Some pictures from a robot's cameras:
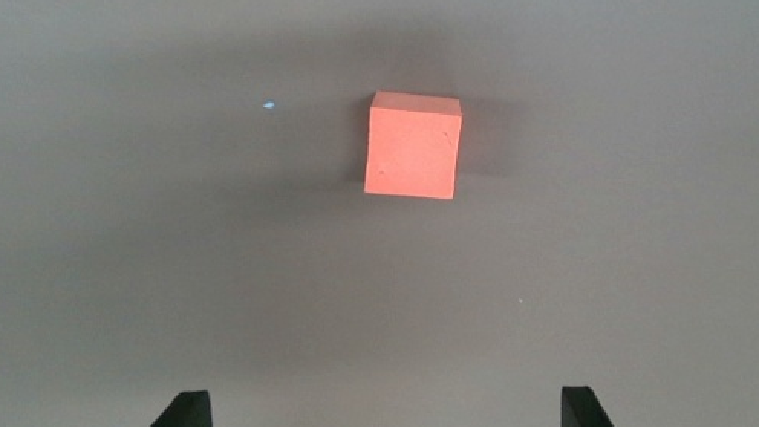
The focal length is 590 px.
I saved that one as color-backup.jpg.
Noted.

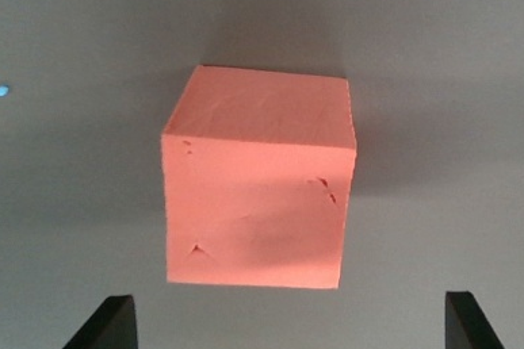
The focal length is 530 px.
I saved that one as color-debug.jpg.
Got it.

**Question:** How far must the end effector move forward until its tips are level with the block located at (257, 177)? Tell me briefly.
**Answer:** Estimated 22mm.

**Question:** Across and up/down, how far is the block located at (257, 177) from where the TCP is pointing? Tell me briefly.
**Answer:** Slide 12mm to the left and 35mm up.

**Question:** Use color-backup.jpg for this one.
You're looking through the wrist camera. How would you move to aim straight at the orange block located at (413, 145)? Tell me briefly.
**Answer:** 5mm to the right and 57mm up to line up with the orange block located at (413, 145).

